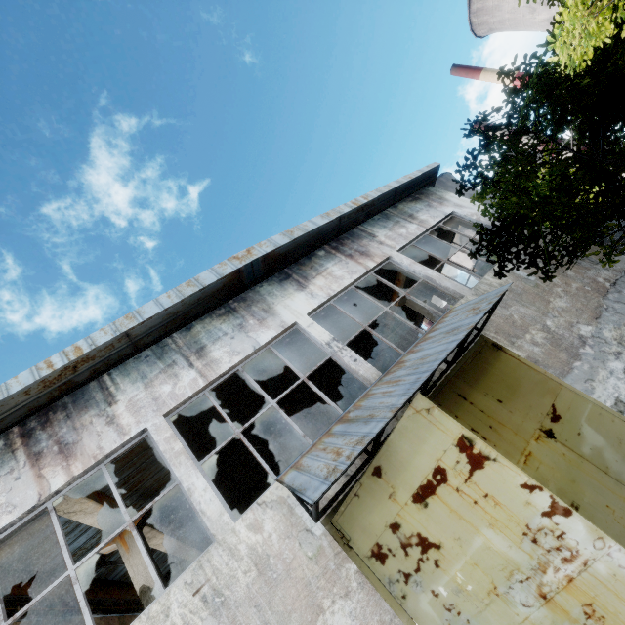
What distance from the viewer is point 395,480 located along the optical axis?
4504mm

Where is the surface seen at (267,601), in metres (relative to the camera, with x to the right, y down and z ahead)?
(-0.66, 4.22, 4.57)

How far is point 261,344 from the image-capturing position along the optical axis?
25.5 ft

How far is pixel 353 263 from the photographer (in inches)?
392

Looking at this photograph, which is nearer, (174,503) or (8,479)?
(8,479)

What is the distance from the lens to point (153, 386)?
700 cm

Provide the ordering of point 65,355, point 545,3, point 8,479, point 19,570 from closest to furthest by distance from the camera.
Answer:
point 8,479 → point 65,355 → point 19,570 → point 545,3

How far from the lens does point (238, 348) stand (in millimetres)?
7703

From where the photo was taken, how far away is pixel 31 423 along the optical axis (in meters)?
6.43

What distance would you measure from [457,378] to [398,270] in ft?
22.5

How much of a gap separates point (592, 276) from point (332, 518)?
33.4 feet

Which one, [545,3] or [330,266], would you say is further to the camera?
[545,3]

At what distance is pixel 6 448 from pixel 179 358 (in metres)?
3.47

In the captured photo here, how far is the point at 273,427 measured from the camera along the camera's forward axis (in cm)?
1413

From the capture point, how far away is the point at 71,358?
21.8 ft

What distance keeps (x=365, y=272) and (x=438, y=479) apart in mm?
6506

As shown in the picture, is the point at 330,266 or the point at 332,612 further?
the point at 330,266

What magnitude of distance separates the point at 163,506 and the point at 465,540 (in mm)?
12048

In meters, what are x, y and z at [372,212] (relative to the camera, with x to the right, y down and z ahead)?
(2.27, -3.78, 11.81)

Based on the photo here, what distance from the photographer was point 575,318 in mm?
8273

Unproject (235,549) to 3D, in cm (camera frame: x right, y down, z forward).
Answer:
(-122, 378, 499)

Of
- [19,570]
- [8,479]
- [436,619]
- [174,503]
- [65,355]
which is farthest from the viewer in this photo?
[174,503]

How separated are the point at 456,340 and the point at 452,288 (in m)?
3.71
